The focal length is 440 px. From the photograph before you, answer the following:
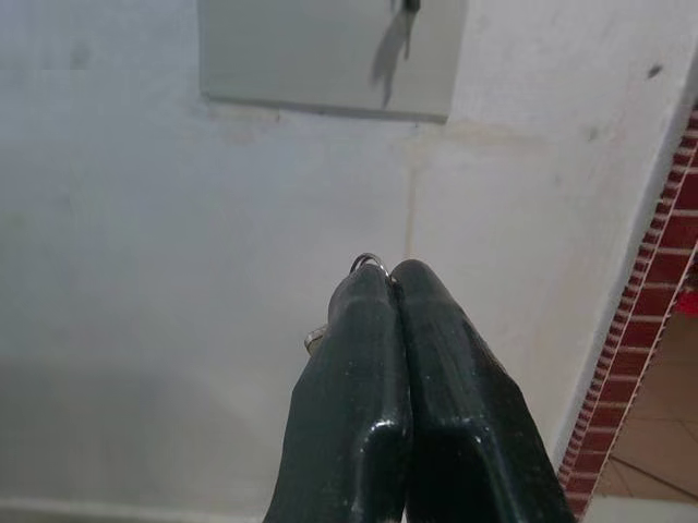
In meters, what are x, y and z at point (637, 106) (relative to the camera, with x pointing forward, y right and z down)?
(0.506, 0.327, -0.170)

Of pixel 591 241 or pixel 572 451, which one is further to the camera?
pixel 572 451

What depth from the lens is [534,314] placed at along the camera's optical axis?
614 mm

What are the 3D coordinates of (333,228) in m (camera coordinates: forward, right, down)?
(0.571, -0.022, -0.035)

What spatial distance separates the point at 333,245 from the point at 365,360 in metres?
0.520

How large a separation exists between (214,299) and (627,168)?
1.820ft

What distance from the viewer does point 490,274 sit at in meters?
0.591

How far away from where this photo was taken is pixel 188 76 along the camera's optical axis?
50.4cm

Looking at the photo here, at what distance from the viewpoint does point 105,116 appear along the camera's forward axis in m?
0.525

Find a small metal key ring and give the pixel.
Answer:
(366, 259)

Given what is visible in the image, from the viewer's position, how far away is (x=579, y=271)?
587mm

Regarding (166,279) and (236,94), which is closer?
(236,94)

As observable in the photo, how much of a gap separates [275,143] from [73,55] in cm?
24.4

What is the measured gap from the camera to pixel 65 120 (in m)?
0.528

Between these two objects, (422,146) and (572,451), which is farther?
(572,451)

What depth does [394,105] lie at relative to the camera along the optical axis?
0.506m

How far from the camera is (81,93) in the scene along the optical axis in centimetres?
51.6

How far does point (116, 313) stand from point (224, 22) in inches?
16.48
